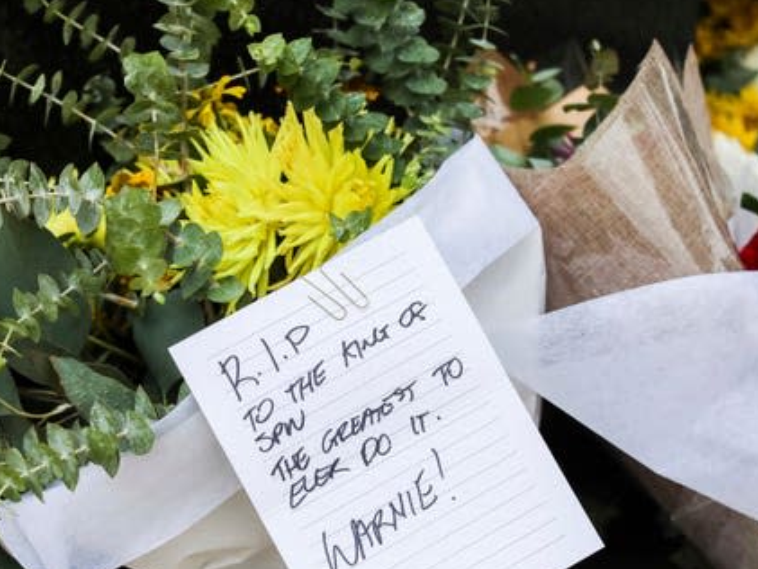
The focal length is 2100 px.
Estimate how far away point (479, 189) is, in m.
0.841
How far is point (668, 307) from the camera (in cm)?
83.6
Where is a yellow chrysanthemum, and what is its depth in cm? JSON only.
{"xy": [281, 195], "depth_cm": 82.9}
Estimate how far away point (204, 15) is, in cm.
84.9
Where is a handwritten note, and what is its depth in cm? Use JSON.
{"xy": [384, 451], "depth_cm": 83.1}
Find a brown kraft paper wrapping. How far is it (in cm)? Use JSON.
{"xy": [681, 234], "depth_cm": 86.6}
